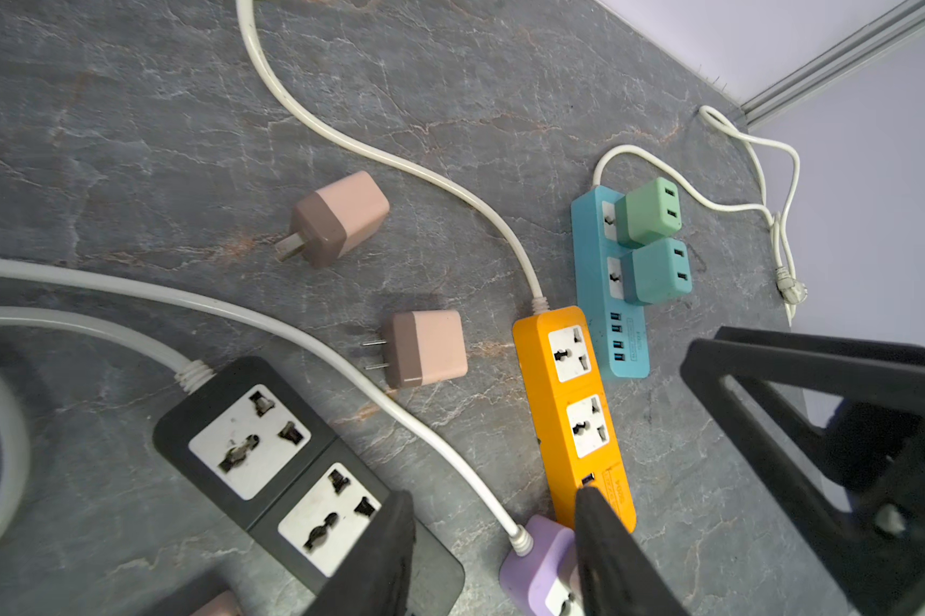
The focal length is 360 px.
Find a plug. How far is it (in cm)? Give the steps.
Pixel: (340, 215)
Opposite edges: (278, 259), (378, 187)
Apparent size = √((378 - 278)² + (259 - 187)²) = 123 px
Physical size ≈ 6.8 cm
Distance from the camera = focal length · physical size / apparent size = 360 · 6.8 / 123 = 19.9 cm
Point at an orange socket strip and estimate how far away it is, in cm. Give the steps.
Pixel: (580, 448)
Opposite edges: (536, 434), (609, 416)
Apparent size = √((609 - 536)² + (434 - 416)²) = 75 px
Physical size ≈ 5.6 cm
Distance from the camera = focal length · physical size / apparent size = 360 · 5.6 / 75 = 26.9 cm
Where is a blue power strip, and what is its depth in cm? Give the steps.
Pixel: (616, 320)
Opposite edges: (590, 191), (623, 378)
Apparent size = √((623 - 590)² + (378 - 191)²) = 190 px
Physical size ≈ 15.2 cm
Distance from the camera = focal length · physical size / apparent size = 360 · 15.2 / 190 = 28.8 cm
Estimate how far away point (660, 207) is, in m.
0.29
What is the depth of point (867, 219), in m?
0.52
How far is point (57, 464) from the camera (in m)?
0.15
